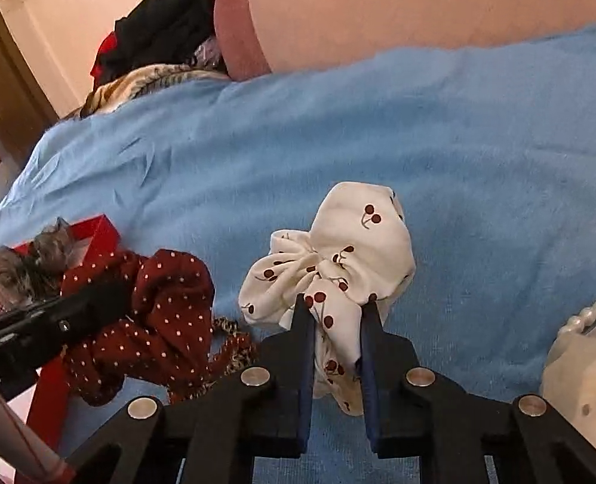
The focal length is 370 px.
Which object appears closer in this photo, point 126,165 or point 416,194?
point 416,194

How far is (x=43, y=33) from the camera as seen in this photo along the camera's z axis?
90.1cm

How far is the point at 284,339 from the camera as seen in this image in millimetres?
99

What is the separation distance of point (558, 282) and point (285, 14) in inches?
19.38

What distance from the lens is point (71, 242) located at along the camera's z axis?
32.0cm

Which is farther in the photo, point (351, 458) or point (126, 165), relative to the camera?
point (126, 165)

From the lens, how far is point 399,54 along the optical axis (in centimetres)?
41.5

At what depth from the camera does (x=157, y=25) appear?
63.5cm

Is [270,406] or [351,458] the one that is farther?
[351,458]

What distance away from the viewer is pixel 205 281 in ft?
0.55

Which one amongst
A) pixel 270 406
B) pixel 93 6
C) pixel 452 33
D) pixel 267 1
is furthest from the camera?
pixel 93 6

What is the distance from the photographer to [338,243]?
124 millimetres

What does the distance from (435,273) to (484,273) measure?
28 millimetres

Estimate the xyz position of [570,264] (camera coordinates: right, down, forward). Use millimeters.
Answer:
(148, 16, 161)

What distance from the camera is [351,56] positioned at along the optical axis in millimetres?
469

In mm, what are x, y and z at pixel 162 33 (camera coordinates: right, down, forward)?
(-290, -419, 632)

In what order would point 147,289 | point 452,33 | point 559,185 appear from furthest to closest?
point 452,33 → point 559,185 → point 147,289

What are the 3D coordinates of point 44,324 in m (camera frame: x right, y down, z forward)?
(-0.103, 0.035, 0.120)

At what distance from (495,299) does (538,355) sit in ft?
0.13

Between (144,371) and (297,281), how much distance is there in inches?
3.21

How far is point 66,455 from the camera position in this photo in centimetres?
18.8

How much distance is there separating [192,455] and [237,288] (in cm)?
18.2

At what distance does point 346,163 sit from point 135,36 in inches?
26.73
